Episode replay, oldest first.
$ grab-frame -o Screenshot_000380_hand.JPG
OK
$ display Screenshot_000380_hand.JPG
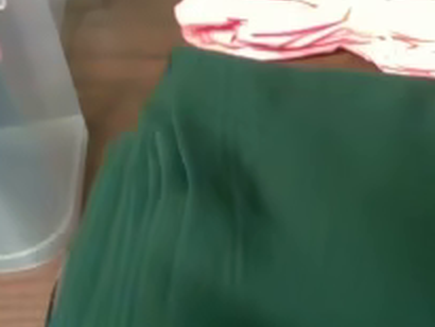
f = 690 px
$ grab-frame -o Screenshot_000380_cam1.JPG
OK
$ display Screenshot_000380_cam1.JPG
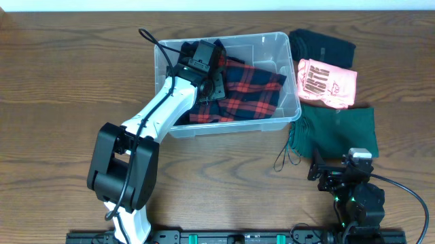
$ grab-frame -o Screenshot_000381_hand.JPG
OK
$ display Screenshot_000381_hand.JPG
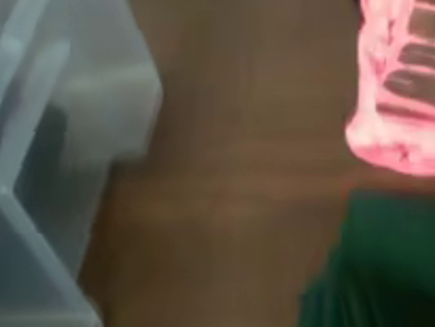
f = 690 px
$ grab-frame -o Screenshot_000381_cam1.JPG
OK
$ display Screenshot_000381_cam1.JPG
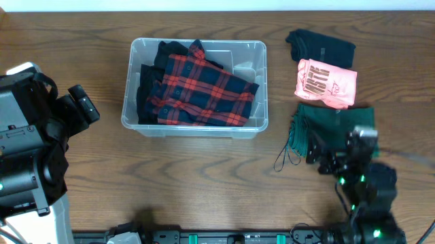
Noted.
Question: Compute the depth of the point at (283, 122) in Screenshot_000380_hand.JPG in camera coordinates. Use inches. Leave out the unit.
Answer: 9.6

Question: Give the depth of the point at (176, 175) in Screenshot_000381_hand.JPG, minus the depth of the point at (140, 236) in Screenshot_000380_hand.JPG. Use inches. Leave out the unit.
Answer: 6.9

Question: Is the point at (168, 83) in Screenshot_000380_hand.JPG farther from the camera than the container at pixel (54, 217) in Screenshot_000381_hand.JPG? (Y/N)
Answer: N

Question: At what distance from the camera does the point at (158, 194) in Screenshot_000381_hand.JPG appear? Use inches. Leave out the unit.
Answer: 15.2

